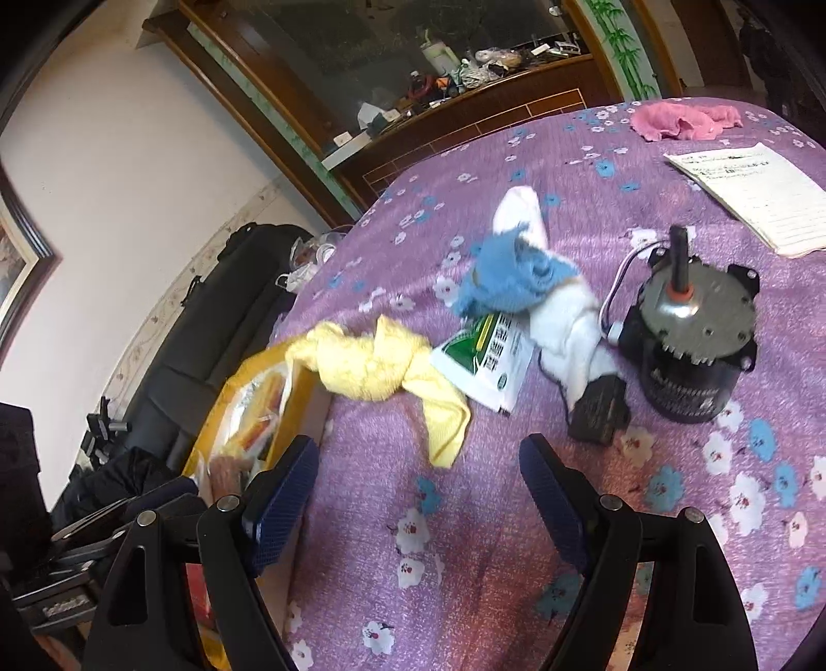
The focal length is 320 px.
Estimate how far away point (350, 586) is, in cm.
14.9
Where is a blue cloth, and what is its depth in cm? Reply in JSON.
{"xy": [511, 282], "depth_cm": 15.1}
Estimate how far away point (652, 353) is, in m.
0.103
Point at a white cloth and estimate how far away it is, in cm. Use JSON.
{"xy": [563, 331], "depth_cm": 14.4}
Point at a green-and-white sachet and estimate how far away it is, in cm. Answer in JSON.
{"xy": [488, 362], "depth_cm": 17.4}
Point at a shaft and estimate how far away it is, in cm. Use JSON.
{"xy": [680, 265], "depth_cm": 8.4}
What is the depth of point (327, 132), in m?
1.113
